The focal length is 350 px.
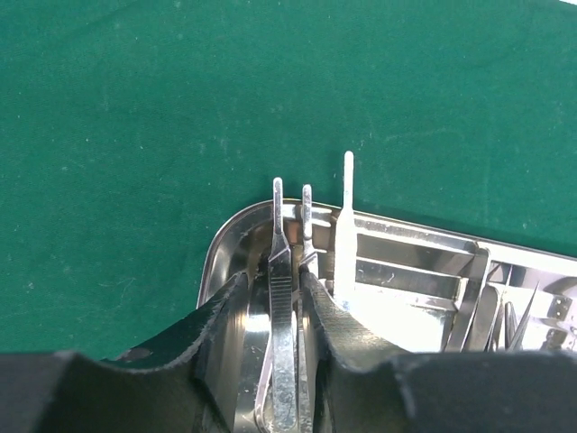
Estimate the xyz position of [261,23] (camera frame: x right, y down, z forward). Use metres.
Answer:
(-0.013, -0.078, 0.140)

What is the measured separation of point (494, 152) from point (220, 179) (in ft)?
0.406

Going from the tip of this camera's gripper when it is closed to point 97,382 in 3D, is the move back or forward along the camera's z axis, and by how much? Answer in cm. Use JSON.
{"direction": "back", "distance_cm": 11.0}

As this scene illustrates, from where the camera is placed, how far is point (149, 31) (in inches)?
5.35

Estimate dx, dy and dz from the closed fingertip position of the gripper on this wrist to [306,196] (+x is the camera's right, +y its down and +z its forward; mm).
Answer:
(13, -34, 3)

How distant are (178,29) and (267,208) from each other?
0.079 m

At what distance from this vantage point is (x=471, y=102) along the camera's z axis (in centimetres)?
15.4

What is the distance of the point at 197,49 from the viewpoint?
0.139 meters

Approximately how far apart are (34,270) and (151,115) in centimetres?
8.3

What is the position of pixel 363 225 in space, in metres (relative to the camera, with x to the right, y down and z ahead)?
(0.031, 0.002, 0.156)

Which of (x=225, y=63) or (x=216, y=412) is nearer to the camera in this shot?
(x=216, y=412)

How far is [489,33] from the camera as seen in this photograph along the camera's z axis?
149mm

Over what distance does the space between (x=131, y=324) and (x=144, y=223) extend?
0.156 ft

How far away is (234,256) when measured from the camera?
153 millimetres

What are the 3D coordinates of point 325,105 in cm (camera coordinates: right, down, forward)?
(1.3, -4.8, 14.8)

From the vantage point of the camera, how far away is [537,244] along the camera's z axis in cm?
17.0

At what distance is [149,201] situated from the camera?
14.8 cm

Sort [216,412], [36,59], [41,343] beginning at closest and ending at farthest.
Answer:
[216,412] < [36,59] < [41,343]

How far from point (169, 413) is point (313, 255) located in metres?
0.108

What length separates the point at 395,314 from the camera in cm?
16.7

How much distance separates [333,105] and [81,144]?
0.343 ft

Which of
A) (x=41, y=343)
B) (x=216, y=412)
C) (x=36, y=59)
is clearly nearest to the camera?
(x=216, y=412)

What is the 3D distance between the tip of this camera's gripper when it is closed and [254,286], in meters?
0.015

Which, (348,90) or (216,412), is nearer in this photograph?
(216,412)

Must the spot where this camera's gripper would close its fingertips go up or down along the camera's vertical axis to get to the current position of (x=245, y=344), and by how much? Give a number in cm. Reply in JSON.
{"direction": "down", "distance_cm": 3.3}

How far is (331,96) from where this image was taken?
147 mm
